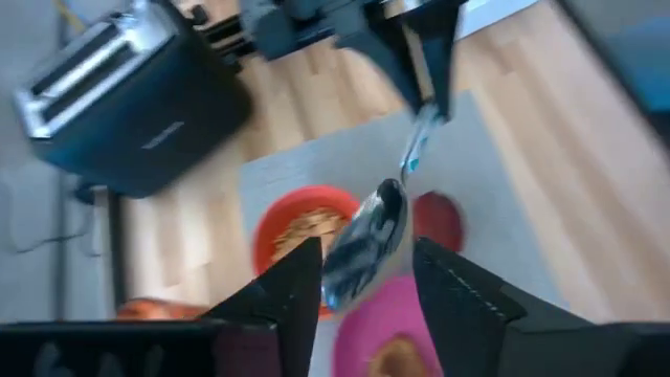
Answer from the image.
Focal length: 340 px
With fingertips that can travel 60 cm in a straight line, would the gripper fail to reach the red bowl @ (310, 198)? (Y/N) N.
Which horizontal direction should the black toaster be moved so that it is in the centre of the image, not off to one side? Right.
Which way in the image, up or down, should the robot move the black toaster to put it at the red bowl @ (310, 198)? Down.
